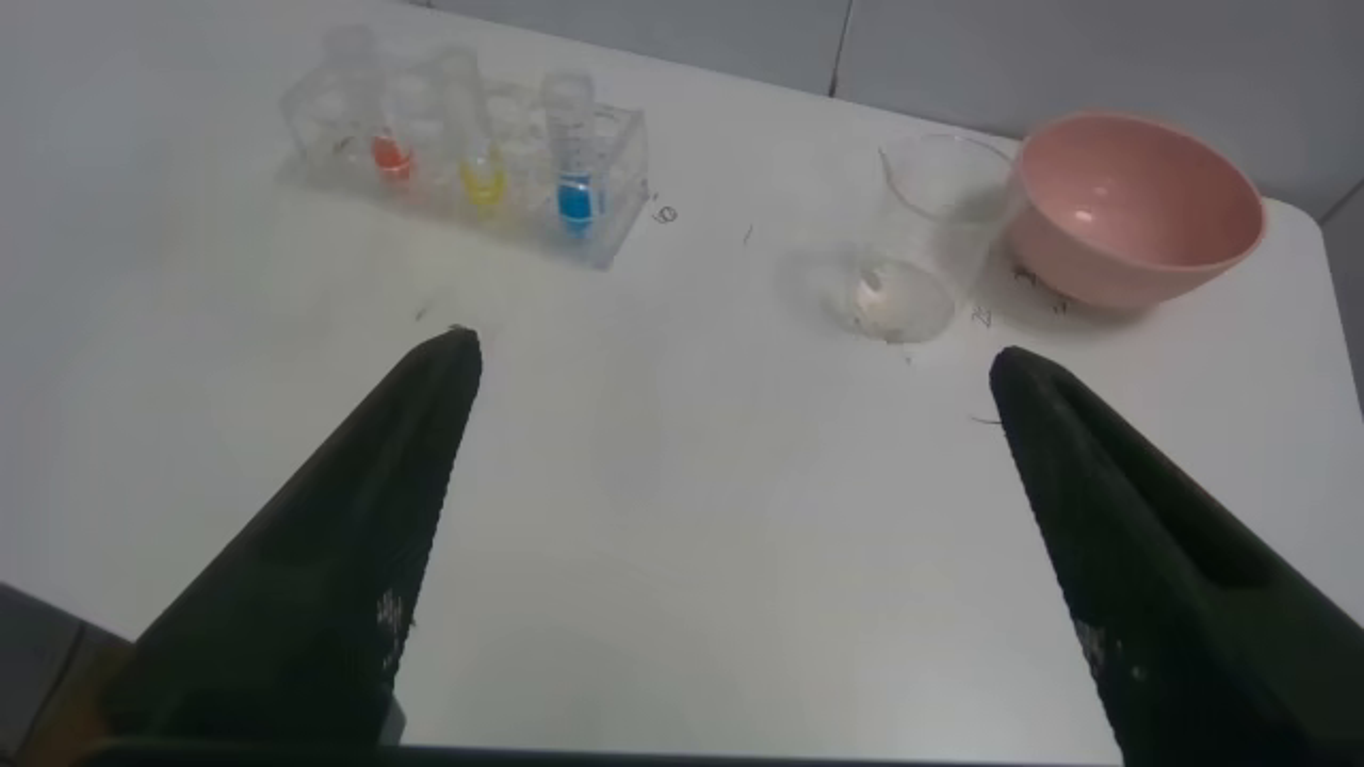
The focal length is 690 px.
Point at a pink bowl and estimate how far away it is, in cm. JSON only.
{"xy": [1139, 220], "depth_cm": 48.5}
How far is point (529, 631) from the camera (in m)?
0.348
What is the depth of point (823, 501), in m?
0.389
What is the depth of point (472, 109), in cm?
43.1
